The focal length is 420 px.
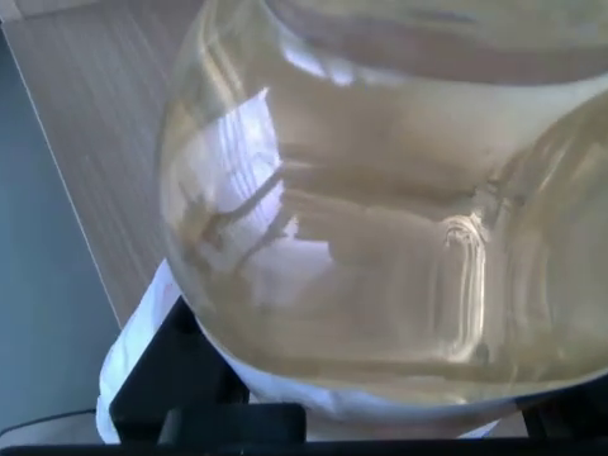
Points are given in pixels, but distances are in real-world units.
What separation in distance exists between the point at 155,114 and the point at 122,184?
8.9cm

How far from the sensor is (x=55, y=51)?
0.465 m

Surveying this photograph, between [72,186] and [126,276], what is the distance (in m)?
0.104

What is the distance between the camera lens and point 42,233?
3.593 feet

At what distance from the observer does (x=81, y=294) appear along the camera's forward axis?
102.0 centimetres

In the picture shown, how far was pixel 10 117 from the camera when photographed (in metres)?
1.284

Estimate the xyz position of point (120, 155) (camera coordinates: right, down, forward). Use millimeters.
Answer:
(-172, -69, 403)

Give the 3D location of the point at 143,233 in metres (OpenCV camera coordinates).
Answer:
(-0.136, 0.005, 0.363)

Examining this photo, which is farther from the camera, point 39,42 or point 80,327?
point 80,327

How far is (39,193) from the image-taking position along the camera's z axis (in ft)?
3.790

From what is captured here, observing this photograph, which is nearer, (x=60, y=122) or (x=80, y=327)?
(x=60, y=122)

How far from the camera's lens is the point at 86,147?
15.87 inches

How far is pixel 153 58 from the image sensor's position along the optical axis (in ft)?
1.553

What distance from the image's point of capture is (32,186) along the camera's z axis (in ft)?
3.818

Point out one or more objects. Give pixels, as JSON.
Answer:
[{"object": "white bag", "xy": [127, 347]}]

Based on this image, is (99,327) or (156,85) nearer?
(156,85)

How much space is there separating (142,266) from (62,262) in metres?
0.847

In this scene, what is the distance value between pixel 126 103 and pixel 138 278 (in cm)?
19.9
